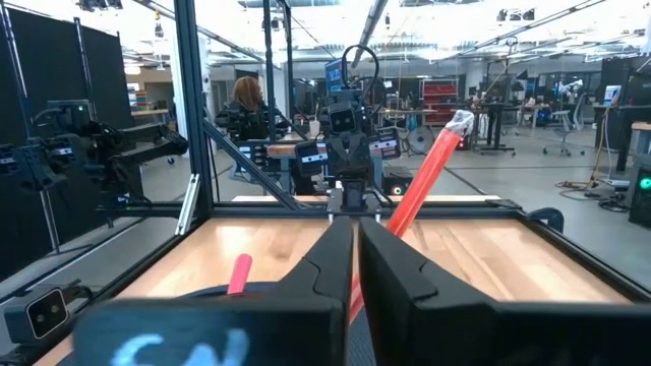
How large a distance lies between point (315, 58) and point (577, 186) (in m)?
3.321

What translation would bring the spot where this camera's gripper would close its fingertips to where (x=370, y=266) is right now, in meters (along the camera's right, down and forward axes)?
(0.002, 0.004, -0.020)

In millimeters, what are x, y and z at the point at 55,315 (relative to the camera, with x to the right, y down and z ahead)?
(-331, 164, 400)

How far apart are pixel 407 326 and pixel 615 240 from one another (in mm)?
3238

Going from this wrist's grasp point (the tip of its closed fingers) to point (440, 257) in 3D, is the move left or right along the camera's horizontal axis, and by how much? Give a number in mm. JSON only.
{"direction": "right", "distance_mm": 197}

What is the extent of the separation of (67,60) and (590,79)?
584.2cm

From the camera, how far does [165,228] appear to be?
77.0cm

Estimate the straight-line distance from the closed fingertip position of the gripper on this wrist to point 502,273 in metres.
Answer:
0.515

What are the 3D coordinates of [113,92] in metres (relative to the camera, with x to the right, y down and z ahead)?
(-1.754, -0.753, 2.710)

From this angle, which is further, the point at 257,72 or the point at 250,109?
the point at 257,72

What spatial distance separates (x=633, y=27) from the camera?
4.047 m

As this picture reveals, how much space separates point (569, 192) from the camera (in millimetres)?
3443

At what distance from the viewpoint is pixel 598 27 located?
4.182m

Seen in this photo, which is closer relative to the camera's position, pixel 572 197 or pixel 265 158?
pixel 265 158

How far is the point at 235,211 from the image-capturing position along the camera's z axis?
2.705 ft

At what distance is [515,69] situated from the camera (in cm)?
453.0

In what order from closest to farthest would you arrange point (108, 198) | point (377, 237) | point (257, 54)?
point (377, 237) < point (108, 198) < point (257, 54)

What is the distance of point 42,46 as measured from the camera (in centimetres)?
211.7

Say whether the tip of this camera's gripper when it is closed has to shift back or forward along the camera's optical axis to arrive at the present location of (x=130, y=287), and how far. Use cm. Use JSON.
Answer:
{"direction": "forward", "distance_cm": 41.3}

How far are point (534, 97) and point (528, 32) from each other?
34.12 inches

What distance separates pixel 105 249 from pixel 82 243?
203 millimetres

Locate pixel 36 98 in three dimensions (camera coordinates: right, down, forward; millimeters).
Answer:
(-1844, -540, 2082)

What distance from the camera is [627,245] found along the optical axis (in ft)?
7.760

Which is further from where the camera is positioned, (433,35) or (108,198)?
(433,35)

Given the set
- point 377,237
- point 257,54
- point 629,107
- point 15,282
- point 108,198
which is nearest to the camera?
point 377,237

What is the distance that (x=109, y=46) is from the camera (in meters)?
2.671

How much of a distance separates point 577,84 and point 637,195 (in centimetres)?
223.2
